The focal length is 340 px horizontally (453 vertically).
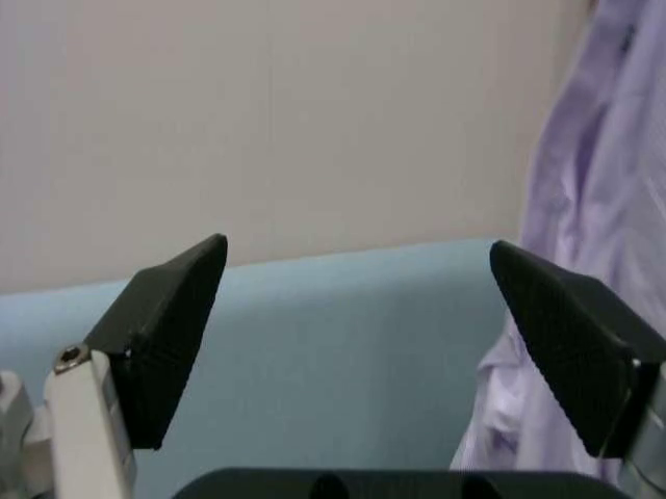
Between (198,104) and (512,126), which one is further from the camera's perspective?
(512,126)

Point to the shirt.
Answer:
[583, 250]

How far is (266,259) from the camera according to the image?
0.616 metres

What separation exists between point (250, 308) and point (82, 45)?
14.36 inches

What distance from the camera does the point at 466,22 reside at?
67.9cm

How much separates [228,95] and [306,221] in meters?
0.211

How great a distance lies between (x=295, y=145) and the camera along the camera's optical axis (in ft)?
1.979

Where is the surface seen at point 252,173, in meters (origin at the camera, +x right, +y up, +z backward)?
(-0.134, 0.101, -0.584)

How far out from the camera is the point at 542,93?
0.786 metres

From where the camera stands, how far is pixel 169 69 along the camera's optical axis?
0.512 meters

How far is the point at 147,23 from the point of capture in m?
0.490

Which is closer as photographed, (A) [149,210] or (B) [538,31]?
(A) [149,210]

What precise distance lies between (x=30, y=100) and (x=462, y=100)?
74.2cm

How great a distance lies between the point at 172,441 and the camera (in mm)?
520

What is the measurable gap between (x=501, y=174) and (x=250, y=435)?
686 millimetres

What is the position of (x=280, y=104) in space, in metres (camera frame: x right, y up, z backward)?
(-0.085, 0.190, -0.582)

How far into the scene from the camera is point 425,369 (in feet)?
2.227

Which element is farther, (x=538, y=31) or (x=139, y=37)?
(x=538, y=31)
